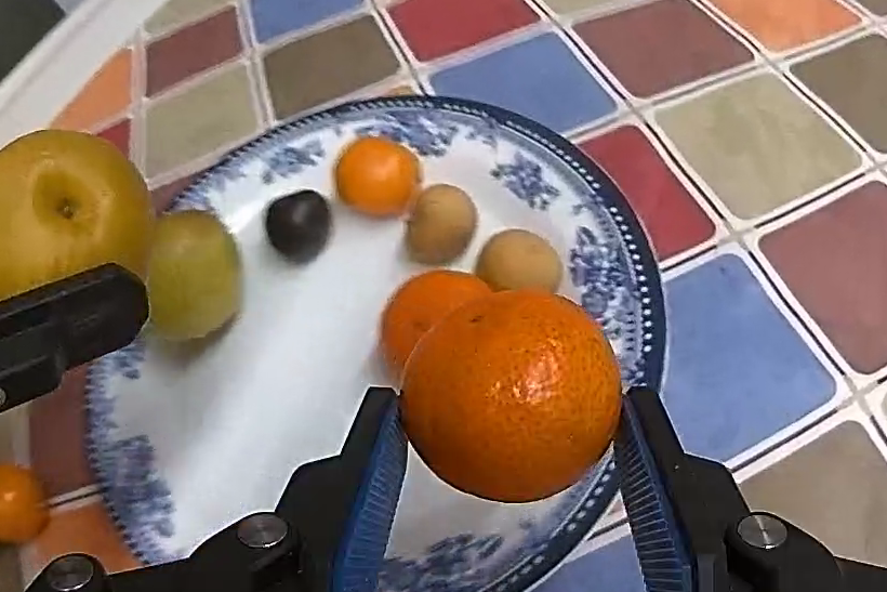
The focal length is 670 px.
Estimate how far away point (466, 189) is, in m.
0.26
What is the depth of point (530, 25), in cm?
32.9
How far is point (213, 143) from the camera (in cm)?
31.0
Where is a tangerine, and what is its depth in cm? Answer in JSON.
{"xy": [5, 499], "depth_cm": 17.9}
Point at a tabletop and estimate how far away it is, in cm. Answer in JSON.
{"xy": [825, 131], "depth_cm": 26.4}
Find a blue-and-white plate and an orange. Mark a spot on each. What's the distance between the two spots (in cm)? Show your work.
Blue-and-white plate: at (609, 261), depth: about 22.5 cm
Orange: at (514, 396), depth: about 10.6 cm
Gap across the image: about 3.7 cm
Depth gap = 22.5 - 10.6 = 11.9 cm
Straight-line distance = sqrt(gap across the image^2 + depth gap^2) = sqrt(3.7^2 + 11.9^2) = 12.5 cm
